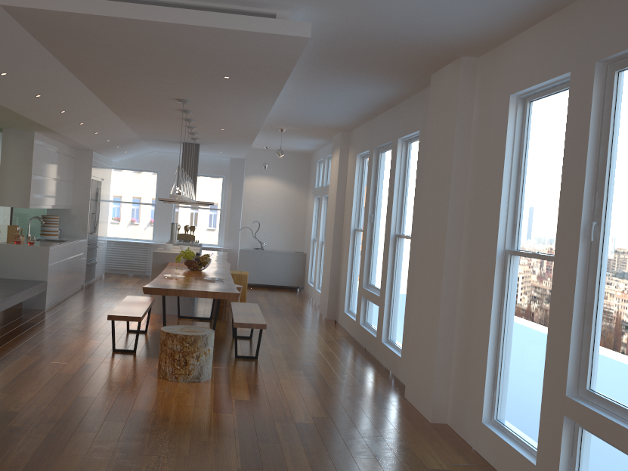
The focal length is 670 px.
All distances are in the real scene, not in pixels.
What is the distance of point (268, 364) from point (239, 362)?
0.28 m

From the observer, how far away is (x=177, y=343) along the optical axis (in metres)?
5.52

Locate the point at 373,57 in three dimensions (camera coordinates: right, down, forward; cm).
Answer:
(45, -136, 514)

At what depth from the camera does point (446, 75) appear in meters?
5.24

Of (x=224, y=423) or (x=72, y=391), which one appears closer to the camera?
(x=224, y=423)

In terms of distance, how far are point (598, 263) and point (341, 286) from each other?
6.14m

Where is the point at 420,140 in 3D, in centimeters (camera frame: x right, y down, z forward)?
(98, -87, 621)

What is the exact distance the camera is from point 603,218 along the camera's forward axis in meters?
3.34

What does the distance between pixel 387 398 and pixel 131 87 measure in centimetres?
362

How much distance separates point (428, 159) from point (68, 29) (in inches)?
115

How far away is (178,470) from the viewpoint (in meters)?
3.68

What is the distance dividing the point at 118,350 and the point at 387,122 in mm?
3757

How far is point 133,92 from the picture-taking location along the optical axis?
6446mm

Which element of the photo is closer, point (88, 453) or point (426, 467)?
point (88, 453)

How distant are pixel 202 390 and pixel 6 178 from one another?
4.69m

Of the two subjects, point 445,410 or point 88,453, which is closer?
point 88,453

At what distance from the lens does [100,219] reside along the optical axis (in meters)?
12.0

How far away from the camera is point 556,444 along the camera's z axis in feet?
11.4

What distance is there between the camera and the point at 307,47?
16.3 ft

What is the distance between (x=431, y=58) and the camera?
16.6ft

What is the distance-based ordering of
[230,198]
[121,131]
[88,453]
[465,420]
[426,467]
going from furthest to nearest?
[230,198] → [121,131] → [465,420] → [426,467] → [88,453]

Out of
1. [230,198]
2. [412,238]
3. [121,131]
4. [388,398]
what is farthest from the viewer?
[230,198]

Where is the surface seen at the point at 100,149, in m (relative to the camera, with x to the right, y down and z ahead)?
(-3.52, -1.42, 10.90)
